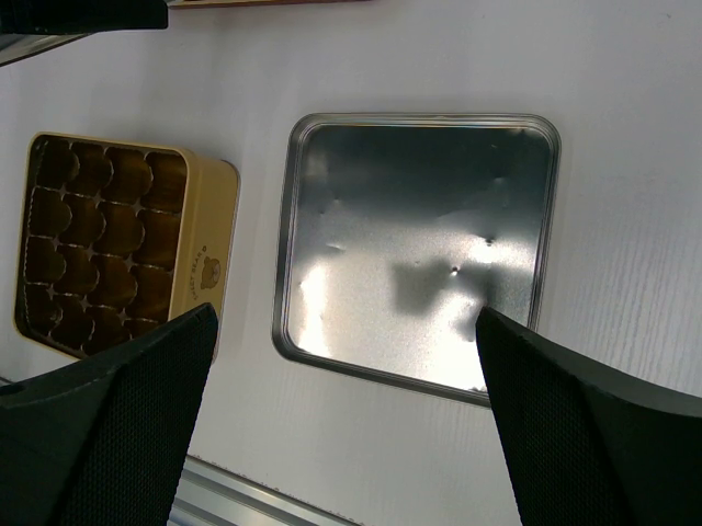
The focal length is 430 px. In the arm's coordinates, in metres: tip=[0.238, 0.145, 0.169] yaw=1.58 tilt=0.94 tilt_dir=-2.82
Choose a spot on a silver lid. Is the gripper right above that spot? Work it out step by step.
Silver lid: pixel (417, 242)
Going straight down, the gripper lands at: (438, 290)
Gap right in the picture ≈ -0.015 m
Gap up in the picture ≈ 0.032 m
Picture right, in the arm's axes = (cos(yaw), sin(yaw)) = (cos(1.58), sin(1.58)) = (-0.009, 1.000)
Picture up, in the arm's axes = (-sin(yaw), cos(yaw)) = (-1.000, -0.009)
Move = gap right × picture right + gap up × picture up = -0.015 × (-0.009, 1.000) + 0.032 × (-1.000, -0.009) = (-0.032, -0.015) m
Goal = tip + move = (0.238, 0.145) + (-0.032, -0.015) = (0.206, 0.130) m
Distance to move = √((-0.032)² + (-0.015)²) = 0.035 m
Lined up (within 0.02 m)? 0.035 ≥ 0.02, so no
